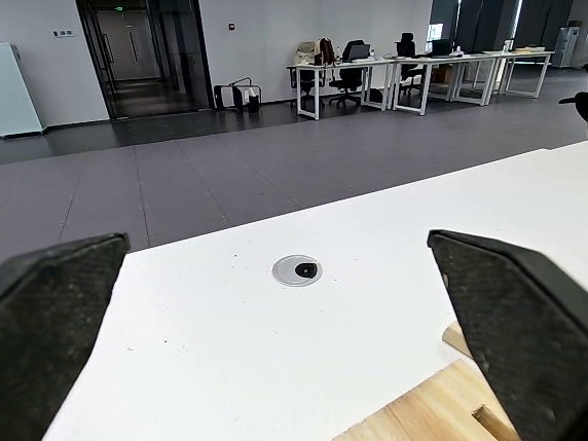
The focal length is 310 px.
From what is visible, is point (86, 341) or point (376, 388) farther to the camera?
point (376, 388)

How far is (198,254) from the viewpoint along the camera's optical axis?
0.430 meters

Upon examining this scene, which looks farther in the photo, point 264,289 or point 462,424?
point 264,289

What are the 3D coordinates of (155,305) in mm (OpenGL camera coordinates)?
(-150, -93, -338)

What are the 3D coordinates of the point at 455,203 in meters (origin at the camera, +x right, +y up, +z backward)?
(0.286, 0.031, -0.546)

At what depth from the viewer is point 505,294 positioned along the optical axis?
0.063 metres

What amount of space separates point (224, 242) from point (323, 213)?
175mm

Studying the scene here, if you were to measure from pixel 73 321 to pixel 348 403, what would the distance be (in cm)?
21.5

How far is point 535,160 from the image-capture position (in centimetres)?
75.8

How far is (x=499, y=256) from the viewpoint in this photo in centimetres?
6.5

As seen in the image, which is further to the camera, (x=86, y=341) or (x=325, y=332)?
(x=325, y=332)

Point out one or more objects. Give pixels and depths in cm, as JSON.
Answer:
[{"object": "seat board", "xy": [425, 431], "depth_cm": 18.5}]

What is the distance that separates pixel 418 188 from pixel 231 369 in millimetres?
500

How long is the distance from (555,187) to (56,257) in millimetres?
763

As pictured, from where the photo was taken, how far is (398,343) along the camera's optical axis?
0.277m

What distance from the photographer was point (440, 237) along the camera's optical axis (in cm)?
8.8

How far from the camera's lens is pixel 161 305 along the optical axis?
0.338 m

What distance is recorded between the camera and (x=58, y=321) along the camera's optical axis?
6.7 centimetres
